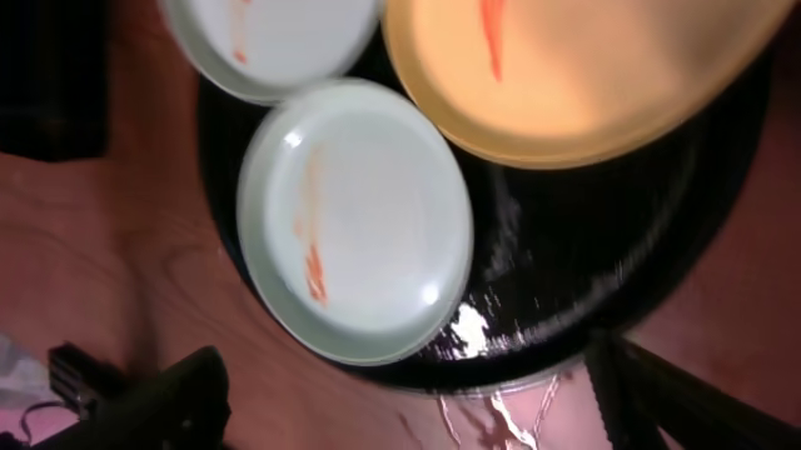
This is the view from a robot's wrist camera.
Prompt: How far must the end effector travel sideways and vertically to aim directly at the yellow plate at [565, 75], in centimeters?
Response: 8.4 cm to the right, 5.4 cm up

Prompt: How far should the end effector advance along its axis to be level with the tray at [626, 250], in centimeters?
Response: ~11.1 cm

Prompt: how much further does the gripper need to advance to be level with the yellow plate at [565, 75]
In centimeters, please.
Response: ~14.5 cm

Prompt: how much to nudge the hand left or right for the tray at [626, 250]
In centimeters, please.
Response: 11.7 cm to the right

